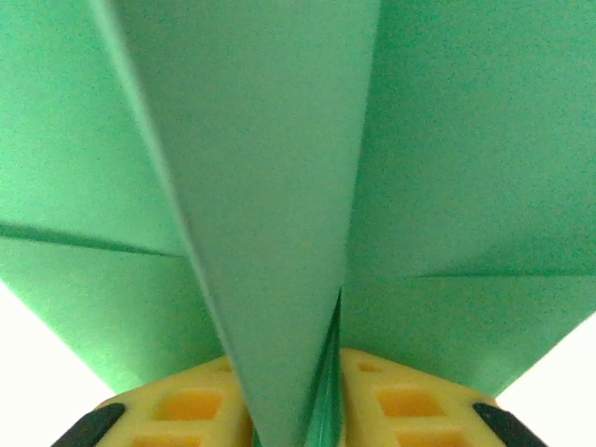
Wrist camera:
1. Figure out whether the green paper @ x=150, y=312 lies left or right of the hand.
left
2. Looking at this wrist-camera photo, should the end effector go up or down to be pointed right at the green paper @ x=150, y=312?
up
